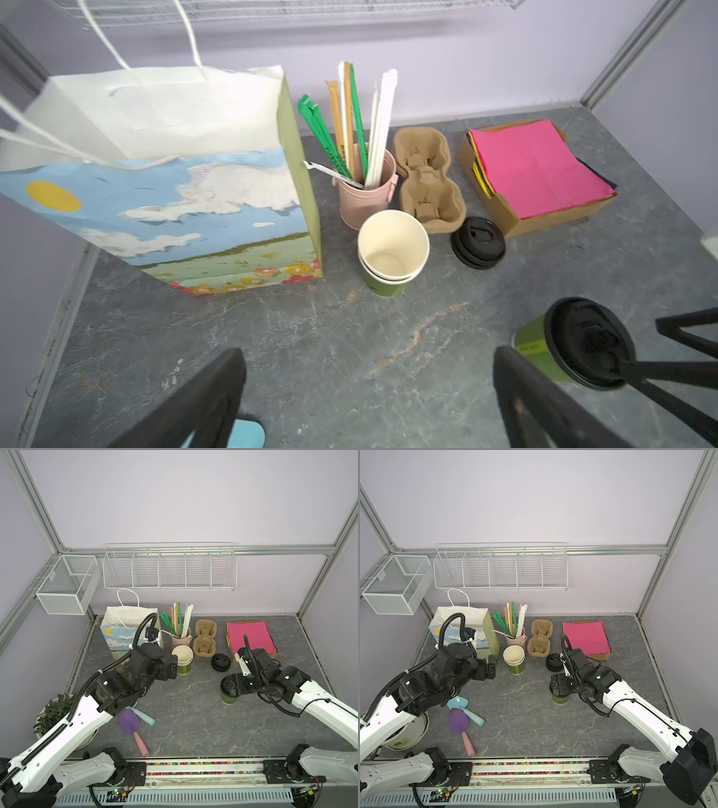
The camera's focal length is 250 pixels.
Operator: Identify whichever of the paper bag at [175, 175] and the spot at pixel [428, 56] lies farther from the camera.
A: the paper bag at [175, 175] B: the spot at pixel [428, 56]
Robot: B
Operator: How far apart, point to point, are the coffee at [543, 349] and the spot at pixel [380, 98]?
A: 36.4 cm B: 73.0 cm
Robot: A
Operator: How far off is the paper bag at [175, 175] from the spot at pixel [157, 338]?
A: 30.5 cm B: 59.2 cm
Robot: A
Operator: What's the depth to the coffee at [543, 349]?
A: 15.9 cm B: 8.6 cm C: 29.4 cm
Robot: C
